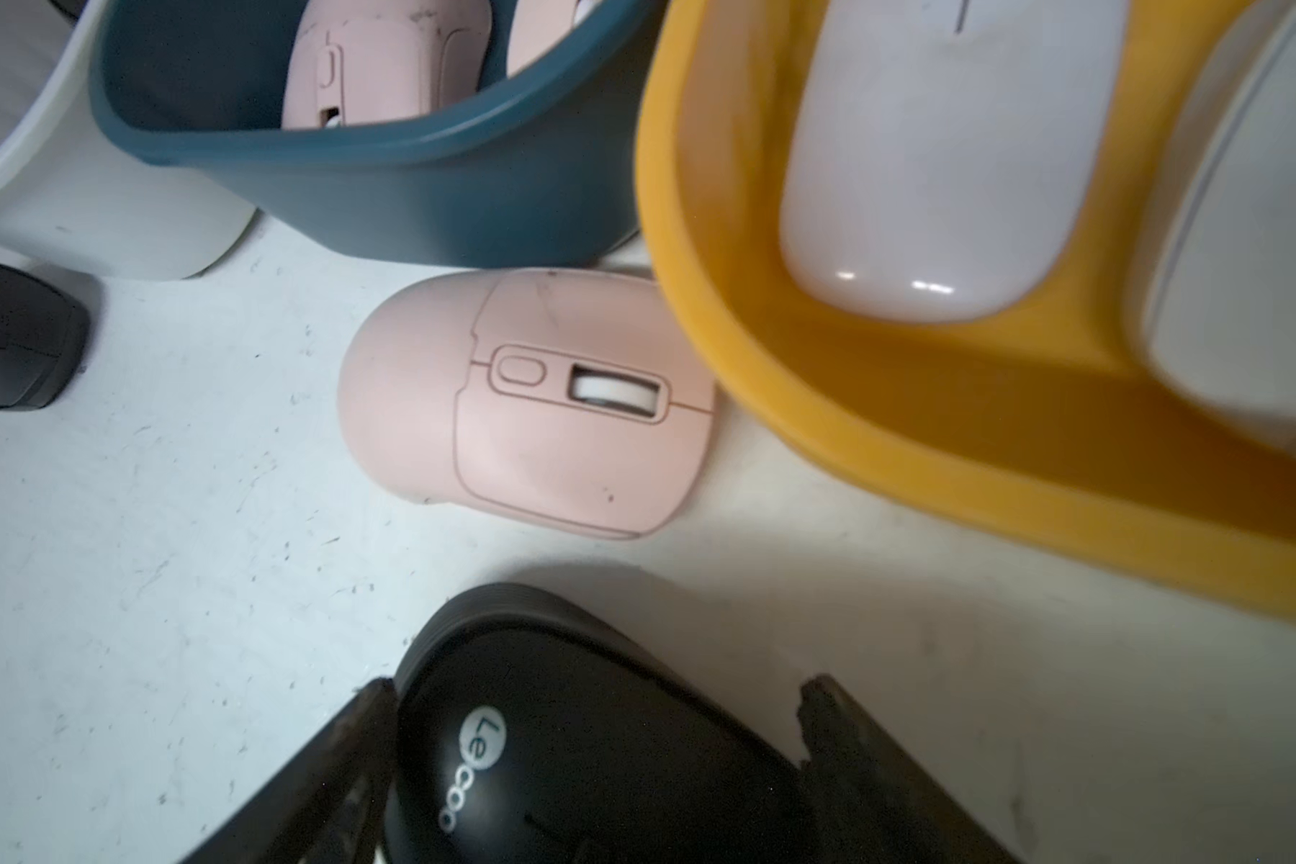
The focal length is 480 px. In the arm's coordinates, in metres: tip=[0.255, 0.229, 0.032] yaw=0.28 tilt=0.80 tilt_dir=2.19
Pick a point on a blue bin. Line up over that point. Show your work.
Blue bin: at (497, 181)
Going straight down, the gripper lands at: (631, 682)
Error right in the image ~ -0.013 m
Error up in the image ~ 0.094 m
Image right, in the arm's axes = (cos(yaw), sin(yaw)) = (cos(0.28), sin(0.28)) = (0.961, 0.276)
Image up, in the arm's axes = (-sin(yaw), cos(yaw)) = (-0.276, 0.961)
Move = error right * image right + error up * image up = -0.013 * (0.961, 0.276) + 0.094 * (-0.276, 0.961) = (-0.038, 0.087) m
Goal = tip + move = (0.255, 0.229) + (-0.038, 0.087) = (0.217, 0.316) m
Distance to move = sqrt((-0.038)**2 + 0.087**2) = 0.095 m
Lined up to begin with (within 0.02 m)? 0.095 >= 0.02, so no
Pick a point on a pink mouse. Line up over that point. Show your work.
Pink mouse: at (525, 400)
Going straight down, the gripper lands at: (631, 682)
Error right in the image ~ -0.011 m
Error up in the image ~ 0.054 m
Image right, in the arm's axes = (cos(yaw), sin(yaw)) = (cos(0.28), sin(0.28)) = (0.961, 0.276)
Image up, in the arm's axes = (-sin(yaw), cos(yaw)) = (-0.276, 0.961)
Move = error right * image right + error up * image up = -0.011 * (0.961, 0.276) + 0.054 * (-0.276, 0.961) = (-0.025, 0.049) m
Goal = tip + move = (0.255, 0.229) + (-0.025, 0.049) = (0.230, 0.278) m
Distance to move = sqrt((-0.025)**2 + 0.049**2) = 0.055 m
Lined up to begin with (within 0.02 m)? 0.055 >= 0.02, so no
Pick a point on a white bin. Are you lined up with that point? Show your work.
White bin: at (55, 196)
Going straight down, the gripper lands at: (631, 682)
Error right in the image ~ -0.161 m
Error up in the image ~ 0.122 m
Image right, in the arm's axes = (cos(yaw), sin(yaw)) = (cos(0.28), sin(0.28)) = (0.961, 0.276)
Image up, in the arm's axes = (-sin(yaw), cos(yaw)) = (-0.276, 0.961)
Move = error right * image right + error up * image up = -0.161 * (0.961, 0.276) + 0.122 * (-0.276, 0.961) = (-0.188, 0.073) m
Goal = tip + move = (0.255, 0.229) + (-0.188, 0.073) = (0.067, 0.302) m
Distance to move = sqrt((-0.188)**2 + 0.073**2) = 0.202 m
Lined up (within 0.02 m)? 0.202 >= 0.02, so no
